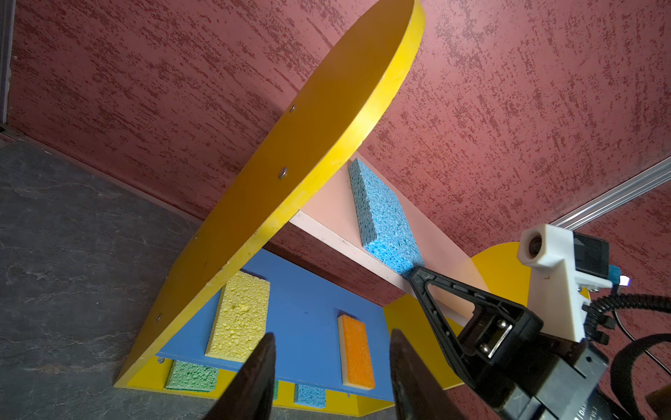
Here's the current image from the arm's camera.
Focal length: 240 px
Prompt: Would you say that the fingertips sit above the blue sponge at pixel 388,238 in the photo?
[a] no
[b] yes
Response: a

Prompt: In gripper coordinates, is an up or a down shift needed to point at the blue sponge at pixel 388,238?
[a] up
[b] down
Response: b

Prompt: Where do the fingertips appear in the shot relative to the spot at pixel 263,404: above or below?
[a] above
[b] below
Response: a

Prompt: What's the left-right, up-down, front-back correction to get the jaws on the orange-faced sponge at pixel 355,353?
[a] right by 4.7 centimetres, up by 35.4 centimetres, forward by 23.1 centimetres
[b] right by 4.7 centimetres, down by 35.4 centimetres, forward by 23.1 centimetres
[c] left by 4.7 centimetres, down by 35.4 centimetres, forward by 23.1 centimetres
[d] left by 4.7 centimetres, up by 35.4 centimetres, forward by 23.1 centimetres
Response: b

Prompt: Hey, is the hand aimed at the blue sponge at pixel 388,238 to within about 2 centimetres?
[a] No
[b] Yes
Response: a

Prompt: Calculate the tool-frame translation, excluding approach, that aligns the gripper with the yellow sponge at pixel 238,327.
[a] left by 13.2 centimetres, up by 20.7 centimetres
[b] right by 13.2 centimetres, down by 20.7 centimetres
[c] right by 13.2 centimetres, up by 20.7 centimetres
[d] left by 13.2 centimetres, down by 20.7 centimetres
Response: d

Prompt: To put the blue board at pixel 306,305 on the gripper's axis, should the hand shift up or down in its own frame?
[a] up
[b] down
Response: b

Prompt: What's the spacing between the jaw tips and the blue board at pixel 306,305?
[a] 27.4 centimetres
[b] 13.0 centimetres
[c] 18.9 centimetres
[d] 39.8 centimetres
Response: d

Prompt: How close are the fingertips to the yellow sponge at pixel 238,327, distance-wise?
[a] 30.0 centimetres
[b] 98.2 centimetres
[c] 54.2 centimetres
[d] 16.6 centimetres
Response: a

